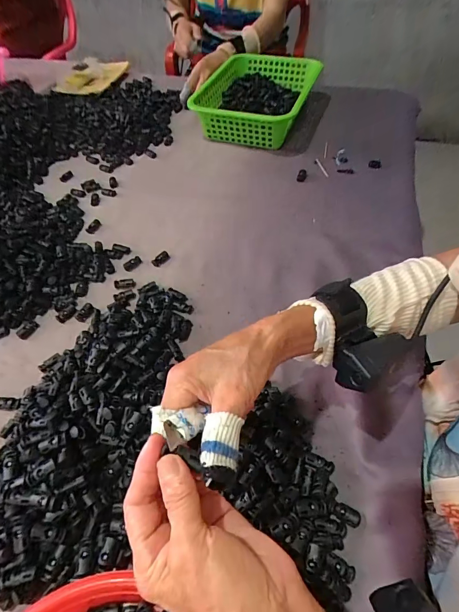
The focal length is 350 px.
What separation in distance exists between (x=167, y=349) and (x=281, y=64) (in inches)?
29.92

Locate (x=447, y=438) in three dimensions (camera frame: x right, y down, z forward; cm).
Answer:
(18.0, 11.0, 28.6)

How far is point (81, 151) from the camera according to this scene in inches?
29.28

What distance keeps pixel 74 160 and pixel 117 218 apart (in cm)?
24.1

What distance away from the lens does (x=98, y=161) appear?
72.0 cm

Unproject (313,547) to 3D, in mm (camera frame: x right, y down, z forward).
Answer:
(70, 203, 291)

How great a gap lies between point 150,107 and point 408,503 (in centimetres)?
90.4

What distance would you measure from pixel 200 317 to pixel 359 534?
291mm

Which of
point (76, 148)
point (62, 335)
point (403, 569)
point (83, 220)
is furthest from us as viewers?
point (76, 148)

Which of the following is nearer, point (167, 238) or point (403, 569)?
point (403, 569)

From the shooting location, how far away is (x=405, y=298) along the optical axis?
313mm

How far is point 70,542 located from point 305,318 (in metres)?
0.29

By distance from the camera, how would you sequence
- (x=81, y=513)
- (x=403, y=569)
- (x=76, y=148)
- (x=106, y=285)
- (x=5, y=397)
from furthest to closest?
1. (x=76, y=148)
2. (x=106, y=285)
3. (x=5, y=397)
4. (x=81, y=513)
5. (x=403, y=569)

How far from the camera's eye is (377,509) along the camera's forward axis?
30.7 cm

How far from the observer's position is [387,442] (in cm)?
34.9

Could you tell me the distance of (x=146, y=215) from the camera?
60.2cm

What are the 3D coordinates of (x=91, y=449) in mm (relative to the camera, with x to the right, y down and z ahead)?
(-135, 141, 339)

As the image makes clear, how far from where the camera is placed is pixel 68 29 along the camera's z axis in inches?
51.63

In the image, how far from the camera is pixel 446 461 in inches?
11.35

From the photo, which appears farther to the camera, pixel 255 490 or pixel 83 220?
pixel 83 220

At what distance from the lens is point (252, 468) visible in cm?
32.9

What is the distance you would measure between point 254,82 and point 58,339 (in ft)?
2.30

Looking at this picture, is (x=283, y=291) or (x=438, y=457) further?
(x=283, y=291)
